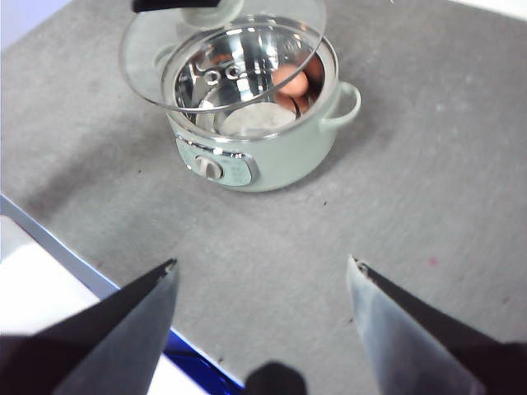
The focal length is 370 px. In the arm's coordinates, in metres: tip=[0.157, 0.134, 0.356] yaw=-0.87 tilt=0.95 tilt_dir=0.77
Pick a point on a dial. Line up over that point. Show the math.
Dial: at (211, 168)
Going straight down, the gripper lands at: (291, 383)
Error right in the image ≈ -0.095 m
Error up in the image ≈ 0.232 m
Image right, in the arm's axes = (cos(yaw), sin(yaw)) = (cos(-0.87), sin(-0.87)) = (0.645, -0.764)
Image up, in the arm's axes = (-sin(yaw), cos(yaw)) = (0.764, 0.645)
Move = error right × image right + error up × image up = -0.095 × (0.645, -0.764) + 0.232 × (0.764, 0.645) = (0.116, 0.222) m
Goal = tip + move = (0.157, 0.134) + (0.116, 0.222) = (0.273, 0.356) m
Distance to move = √(0.116² + 0.222²) = 0.250 m
Lined up before moving (within 0.02 m)? 0.250 ≥ 0.02, so no
